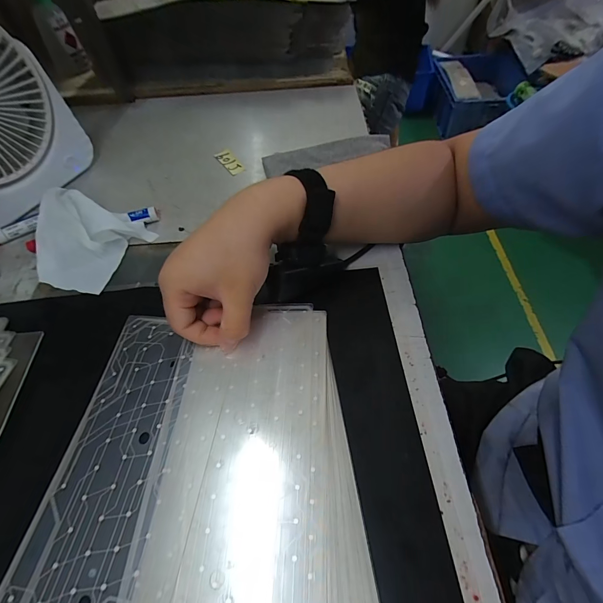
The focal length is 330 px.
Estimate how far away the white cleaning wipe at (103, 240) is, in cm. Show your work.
Edges: (35, 236), (158, 236)
Physical size ≈ 13.1 cm
Apparent size = 158 - 35 = 123 px
Depth = focal length * physical size / apparent size = 330 * 13.1 / 123 = 35.1 cm
